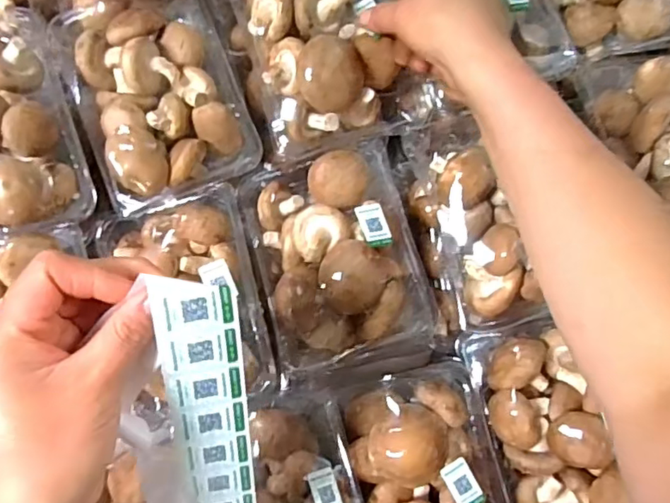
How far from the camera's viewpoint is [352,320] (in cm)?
42.0

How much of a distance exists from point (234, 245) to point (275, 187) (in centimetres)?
6.3

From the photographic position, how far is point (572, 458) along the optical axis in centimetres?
41.6

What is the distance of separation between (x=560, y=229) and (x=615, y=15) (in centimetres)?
26.4

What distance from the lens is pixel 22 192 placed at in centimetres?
40.0

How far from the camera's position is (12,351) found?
0.233 meters

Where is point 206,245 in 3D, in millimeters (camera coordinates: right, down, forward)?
(-102, -4, 438)

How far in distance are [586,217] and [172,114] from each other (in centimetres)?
29.8

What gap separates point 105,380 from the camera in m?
0.243

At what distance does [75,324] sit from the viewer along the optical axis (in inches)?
10.78

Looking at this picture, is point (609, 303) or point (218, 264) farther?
point (218, 264)

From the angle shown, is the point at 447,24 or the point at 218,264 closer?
the point at 447,24

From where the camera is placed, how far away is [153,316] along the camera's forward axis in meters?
0.259

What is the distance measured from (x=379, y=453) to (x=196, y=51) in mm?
342

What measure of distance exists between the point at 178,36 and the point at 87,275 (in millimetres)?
267

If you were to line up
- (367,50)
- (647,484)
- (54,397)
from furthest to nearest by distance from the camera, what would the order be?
(367,50), (647,484), (54,397)

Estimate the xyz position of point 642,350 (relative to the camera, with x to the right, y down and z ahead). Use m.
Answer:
(0.155, 0.051, 0.289)

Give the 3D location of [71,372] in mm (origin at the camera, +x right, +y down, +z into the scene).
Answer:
(-116, 53, 242)

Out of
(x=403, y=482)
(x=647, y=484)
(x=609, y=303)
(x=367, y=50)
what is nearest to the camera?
(x=647, y=484)

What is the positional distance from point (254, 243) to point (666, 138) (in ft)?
1.098

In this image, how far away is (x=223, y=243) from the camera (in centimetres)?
43.3

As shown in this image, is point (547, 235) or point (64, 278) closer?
point (64, 278)

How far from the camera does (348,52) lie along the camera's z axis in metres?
0.431
